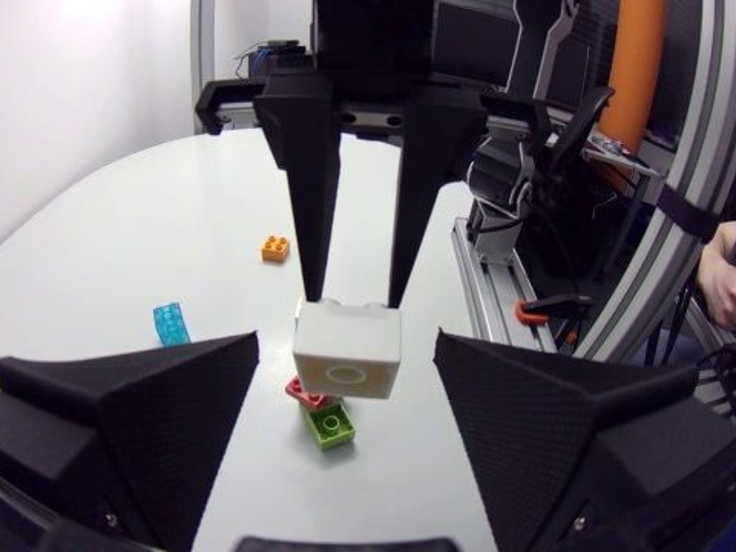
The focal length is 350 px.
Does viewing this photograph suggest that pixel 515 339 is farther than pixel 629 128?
No

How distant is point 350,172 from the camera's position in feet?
2.38

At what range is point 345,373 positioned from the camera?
0.10m

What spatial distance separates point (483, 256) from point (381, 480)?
0.31 meters

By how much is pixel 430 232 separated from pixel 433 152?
1.513 ft

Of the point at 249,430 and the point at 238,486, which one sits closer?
the point at 238,486

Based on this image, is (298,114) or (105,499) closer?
(105,499)

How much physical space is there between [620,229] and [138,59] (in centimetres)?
227.5

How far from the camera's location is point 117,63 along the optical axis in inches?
25.60

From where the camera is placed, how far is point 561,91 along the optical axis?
1.51 metres

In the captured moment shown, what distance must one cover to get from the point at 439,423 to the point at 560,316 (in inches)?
7.43

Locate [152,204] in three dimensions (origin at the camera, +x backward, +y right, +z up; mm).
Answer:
(-560, -408, 130)

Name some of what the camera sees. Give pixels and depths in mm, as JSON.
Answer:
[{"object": "white brick", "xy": [348, 351], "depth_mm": 101}]

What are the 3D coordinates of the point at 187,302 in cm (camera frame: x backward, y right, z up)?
(-38.9, -22.1, -3.6)

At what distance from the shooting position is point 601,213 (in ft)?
4.77

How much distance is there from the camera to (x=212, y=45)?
2.491 ft

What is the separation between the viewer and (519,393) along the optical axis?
6.4 centimetres

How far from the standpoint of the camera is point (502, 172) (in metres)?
0.41
